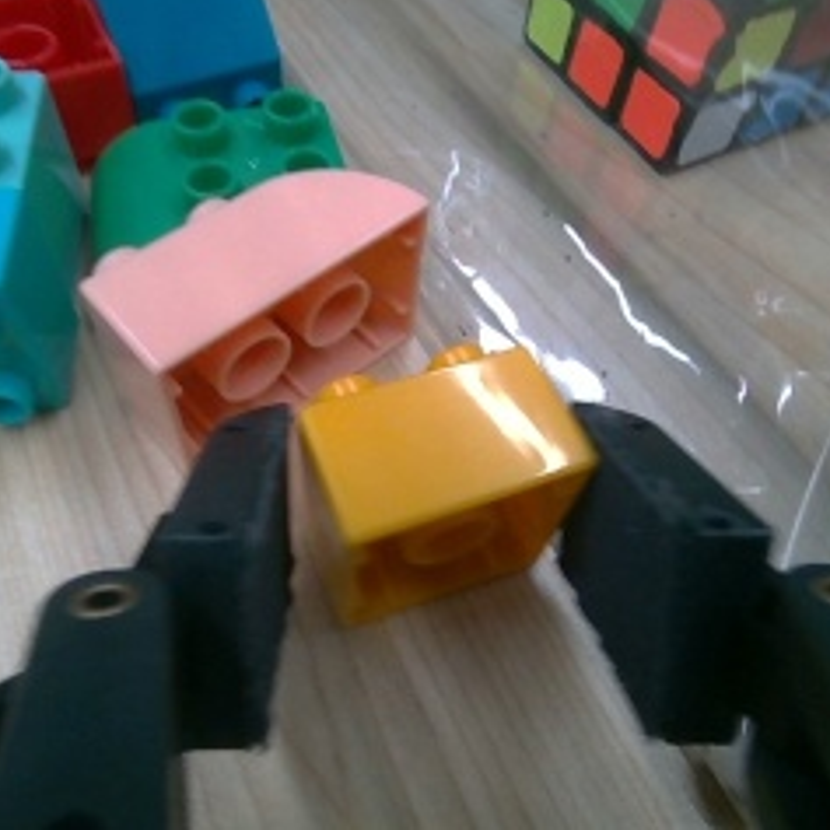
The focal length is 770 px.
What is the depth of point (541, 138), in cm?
16.8
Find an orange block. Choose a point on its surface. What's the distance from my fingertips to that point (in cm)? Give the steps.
Where the fingertips would meet: pixel (423, 454), depth ≈ 11.2 cm
Orange block: pixel (439, 474), depth ≈ 7.8 cm
Forward = object depth − fingertip depth = 7.8 − 11.2 = -3.4 cm
Right of the fingertips ≈ -0.1 cm
Down from the fingertips ≈ 0.0 cm
Straight-line distance = √(forward² + right² + down²) = √((-3.4)² + (-0.1)² + 0.0²) = 3.4 cm
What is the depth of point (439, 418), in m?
0.082
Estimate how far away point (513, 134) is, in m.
0.169
